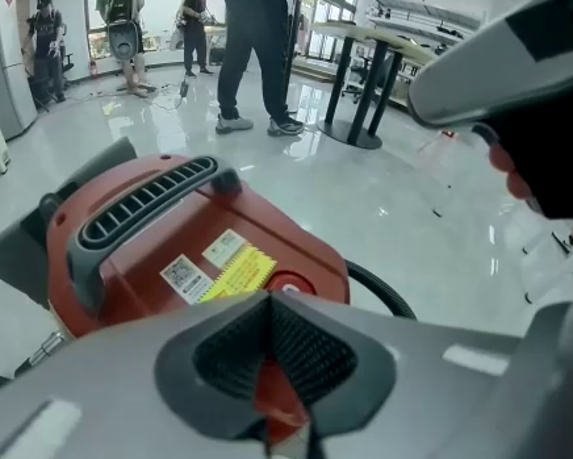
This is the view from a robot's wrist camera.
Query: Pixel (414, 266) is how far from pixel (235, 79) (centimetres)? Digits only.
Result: 129.7
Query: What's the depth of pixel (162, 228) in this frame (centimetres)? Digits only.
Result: 13.0
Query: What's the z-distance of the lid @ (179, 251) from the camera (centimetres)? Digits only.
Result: 12.4
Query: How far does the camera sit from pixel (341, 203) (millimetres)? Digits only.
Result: 826
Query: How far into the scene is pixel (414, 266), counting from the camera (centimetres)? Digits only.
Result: 66.6
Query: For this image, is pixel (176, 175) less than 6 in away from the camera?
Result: Yes.
